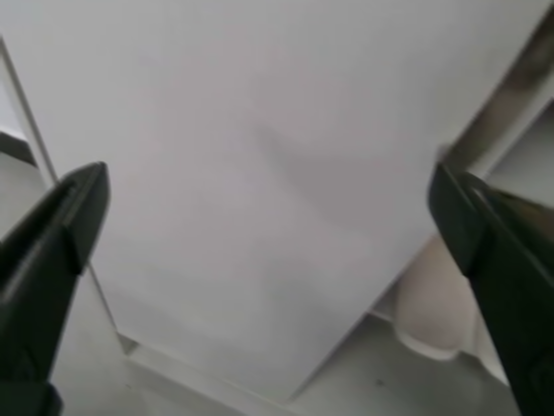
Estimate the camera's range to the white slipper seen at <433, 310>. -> About 50.7 cm.
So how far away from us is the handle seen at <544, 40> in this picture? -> About 17.6 cm.
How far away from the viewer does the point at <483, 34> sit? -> About 18.1 cm.
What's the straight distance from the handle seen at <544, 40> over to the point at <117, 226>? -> About 34.9 cm.
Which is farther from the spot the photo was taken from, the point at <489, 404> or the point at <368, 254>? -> The point at <489, 404>.
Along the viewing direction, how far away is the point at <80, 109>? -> About 28.7 cm.
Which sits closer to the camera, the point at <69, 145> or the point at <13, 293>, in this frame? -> The point at <13, 293>.
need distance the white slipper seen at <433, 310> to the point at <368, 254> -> About 23.1 cm.
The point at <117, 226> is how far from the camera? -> About 40.1 cm.
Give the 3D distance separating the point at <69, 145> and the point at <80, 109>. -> About 4.6 cm.
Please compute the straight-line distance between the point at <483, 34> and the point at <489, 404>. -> About 64.1 cm.
